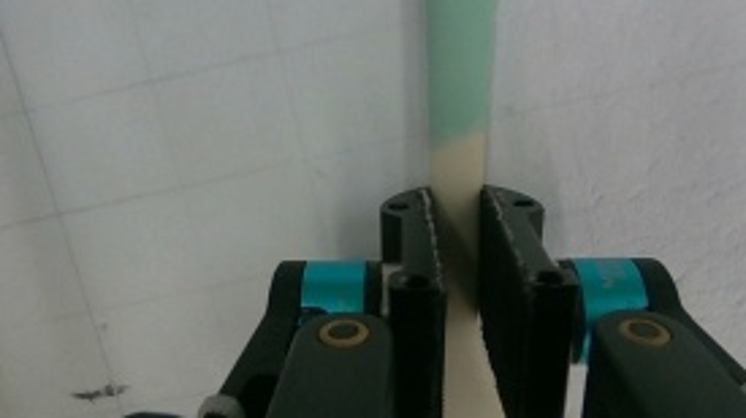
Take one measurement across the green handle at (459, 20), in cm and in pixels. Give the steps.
Real span ≈ 1.2 cm
Endpoints: (427, 20), (495, 20)
Apparent span = 495 - 427 = 68 px
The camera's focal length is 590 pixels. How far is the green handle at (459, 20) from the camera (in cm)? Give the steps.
Distance from the camera = focal length * real span / apparent span = 590 * 1.2 / 68 = 10.4 cm
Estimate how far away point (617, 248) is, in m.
0.108
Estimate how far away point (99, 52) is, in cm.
10.4
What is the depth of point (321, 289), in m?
0.077
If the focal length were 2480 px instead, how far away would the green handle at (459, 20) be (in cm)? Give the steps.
Distance from the camera = focal length * real span / apparent span = 2480 * 1.2 / 68 = 43.8 cm
